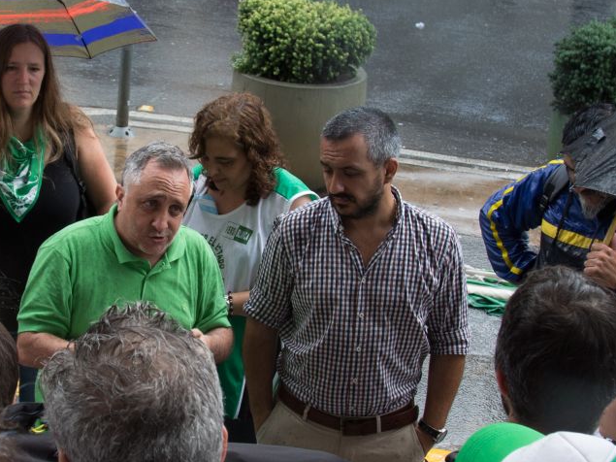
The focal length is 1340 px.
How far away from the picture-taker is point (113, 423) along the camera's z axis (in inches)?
90.5

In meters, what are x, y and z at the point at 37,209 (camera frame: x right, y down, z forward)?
(-1.02, -0.08, 4.99)

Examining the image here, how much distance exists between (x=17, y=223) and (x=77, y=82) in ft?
21.9

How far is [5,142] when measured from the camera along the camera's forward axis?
494cm

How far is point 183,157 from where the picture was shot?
4215mm

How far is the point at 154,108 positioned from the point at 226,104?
21.1ft

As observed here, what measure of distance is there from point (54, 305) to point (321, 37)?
4670 millimetres

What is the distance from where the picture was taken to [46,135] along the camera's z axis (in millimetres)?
5019

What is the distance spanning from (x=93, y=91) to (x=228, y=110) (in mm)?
6819

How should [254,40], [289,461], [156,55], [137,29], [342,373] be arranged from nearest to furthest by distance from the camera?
1. [289,461]
2. [342,373]
3. [137,29]
4. [254,40]
5. [156,55]

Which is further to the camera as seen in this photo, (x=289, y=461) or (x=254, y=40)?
(x=254, y=40)

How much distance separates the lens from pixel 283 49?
8594mm

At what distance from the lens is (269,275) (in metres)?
4.42

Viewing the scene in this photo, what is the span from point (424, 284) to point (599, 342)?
3.89 ft

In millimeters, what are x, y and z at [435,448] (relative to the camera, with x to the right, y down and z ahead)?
(486, 841, 5232)

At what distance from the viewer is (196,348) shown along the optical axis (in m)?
2.61

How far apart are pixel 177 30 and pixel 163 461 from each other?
11856mm

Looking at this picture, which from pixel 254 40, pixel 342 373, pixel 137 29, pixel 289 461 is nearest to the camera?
pixel 289 461

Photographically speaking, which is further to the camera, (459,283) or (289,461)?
(459,283)

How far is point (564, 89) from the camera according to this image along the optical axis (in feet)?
28.3

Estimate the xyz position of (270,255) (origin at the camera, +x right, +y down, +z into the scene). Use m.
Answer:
(-0.13, 0.08, 4.40)

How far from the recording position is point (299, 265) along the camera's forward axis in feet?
14.2
